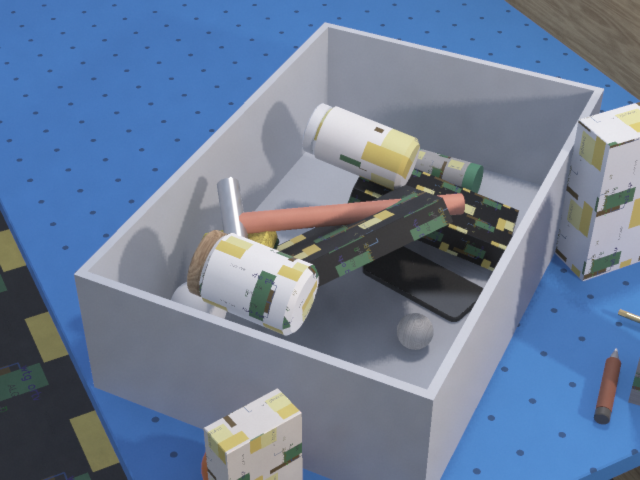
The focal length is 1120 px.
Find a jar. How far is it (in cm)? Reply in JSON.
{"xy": [361, 146], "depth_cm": 138.7}
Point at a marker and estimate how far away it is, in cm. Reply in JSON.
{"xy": [607, 389], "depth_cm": 125.0}
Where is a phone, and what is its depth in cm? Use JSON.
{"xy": [425, 283], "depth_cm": 139.6}
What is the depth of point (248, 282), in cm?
114.1
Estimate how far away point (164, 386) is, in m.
1.212
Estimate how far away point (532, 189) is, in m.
1.560
